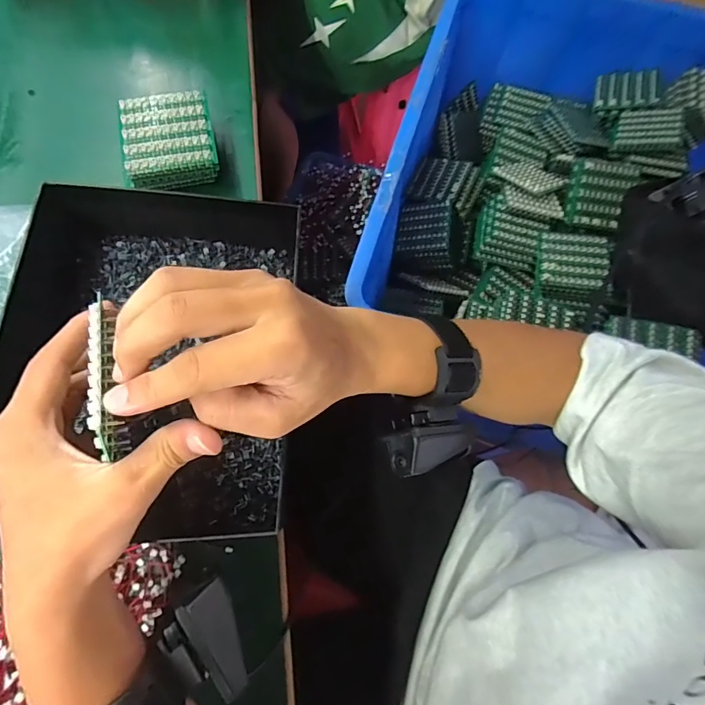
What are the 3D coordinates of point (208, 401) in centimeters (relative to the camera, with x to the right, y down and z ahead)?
(-6.5, 2.2, 19.6)

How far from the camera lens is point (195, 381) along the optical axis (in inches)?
7.09

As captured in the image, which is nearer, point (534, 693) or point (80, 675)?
point (80, 675)

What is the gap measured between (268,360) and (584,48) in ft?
2.633

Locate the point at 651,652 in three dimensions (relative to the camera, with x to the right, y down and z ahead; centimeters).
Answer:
(16.5, 16.5, 24.0)

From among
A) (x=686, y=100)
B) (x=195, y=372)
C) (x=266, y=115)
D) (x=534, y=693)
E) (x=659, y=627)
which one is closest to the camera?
(x=195, y=372)

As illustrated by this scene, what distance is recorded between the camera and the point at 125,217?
47.6cm

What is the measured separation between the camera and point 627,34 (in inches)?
26.00

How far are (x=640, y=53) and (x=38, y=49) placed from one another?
816mm

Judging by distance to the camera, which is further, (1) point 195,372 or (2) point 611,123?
(2) point 611,123

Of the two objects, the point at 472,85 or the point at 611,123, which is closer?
the point at 611,123

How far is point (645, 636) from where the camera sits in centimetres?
24.4

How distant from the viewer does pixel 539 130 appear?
0.683 meters

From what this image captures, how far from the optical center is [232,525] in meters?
0.304

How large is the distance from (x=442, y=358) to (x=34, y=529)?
21.7 centimetres

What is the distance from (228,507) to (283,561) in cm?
6.3

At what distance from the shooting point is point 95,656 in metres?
0.198

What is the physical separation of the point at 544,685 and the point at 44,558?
0.317 meters

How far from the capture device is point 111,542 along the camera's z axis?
0.645 feet

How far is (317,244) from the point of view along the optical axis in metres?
0.768

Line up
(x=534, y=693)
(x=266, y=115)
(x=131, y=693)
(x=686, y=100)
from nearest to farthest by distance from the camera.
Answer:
(x=131, y=693)
(x=534, y=693)
(x=686, y=100)
(x=266, y=115)

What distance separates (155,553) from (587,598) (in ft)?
0.974

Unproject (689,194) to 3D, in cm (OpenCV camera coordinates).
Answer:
(37.0, -17.3, 47.8)
